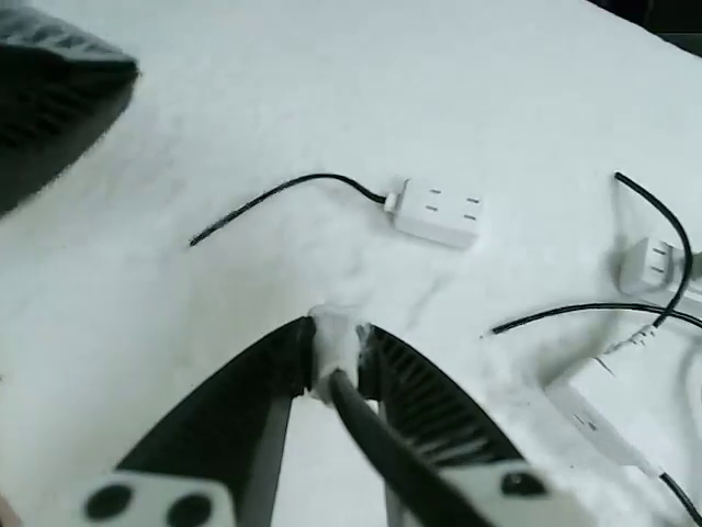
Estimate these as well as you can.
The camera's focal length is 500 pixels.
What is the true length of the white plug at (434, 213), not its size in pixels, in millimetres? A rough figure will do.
Somewhere around 53 millimetres.

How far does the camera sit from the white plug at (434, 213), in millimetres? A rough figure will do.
Depth: 274 millimetres.

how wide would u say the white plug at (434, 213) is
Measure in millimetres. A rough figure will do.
I'd estimate 30 millimetres.

